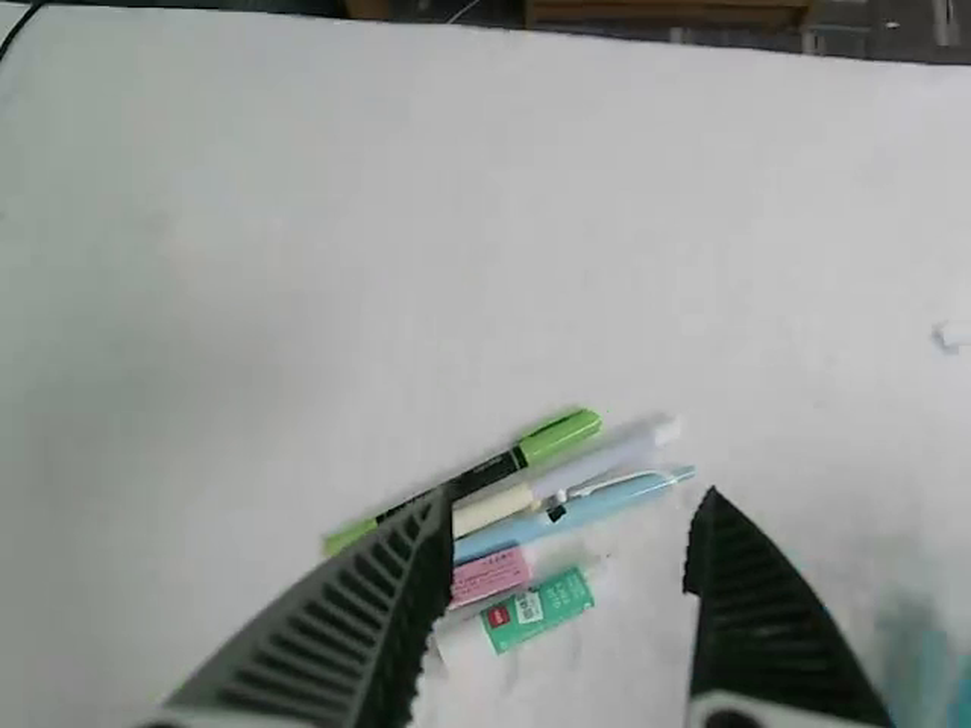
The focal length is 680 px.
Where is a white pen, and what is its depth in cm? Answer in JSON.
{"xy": [624, 449], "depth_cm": 32.5}
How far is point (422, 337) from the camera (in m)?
0.356
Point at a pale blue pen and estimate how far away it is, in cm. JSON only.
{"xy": [607, 498], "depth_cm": 31.9}
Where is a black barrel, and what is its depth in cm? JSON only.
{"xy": [483, 473], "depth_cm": 31.8}
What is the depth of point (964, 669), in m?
0.296
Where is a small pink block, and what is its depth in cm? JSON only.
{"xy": [489, 578], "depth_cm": 30.0}
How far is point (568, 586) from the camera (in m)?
0.299
